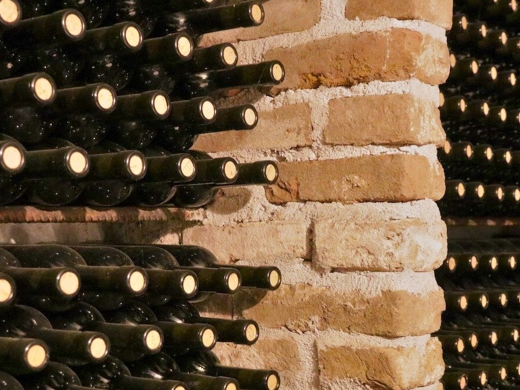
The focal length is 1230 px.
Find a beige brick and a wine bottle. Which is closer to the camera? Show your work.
Beige brick: at (349, 310), depth ≈ 148.8 cm
Wine bottle: at (23, 277), depth ≈ 120.0 cm
Comparison: 120.0 < 148.8
Closer: wine bottle
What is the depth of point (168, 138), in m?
1.43
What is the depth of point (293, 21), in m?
1.52
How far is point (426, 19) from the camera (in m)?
1.47
